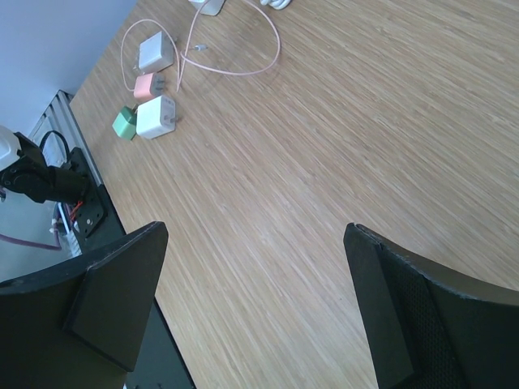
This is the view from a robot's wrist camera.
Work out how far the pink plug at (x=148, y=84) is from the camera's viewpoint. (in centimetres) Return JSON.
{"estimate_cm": 52.3}
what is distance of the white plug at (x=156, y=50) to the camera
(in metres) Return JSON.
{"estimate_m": 0.529}
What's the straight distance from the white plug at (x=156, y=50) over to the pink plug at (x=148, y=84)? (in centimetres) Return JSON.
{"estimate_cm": 6.1}
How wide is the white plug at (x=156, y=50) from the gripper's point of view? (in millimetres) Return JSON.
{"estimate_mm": 65}
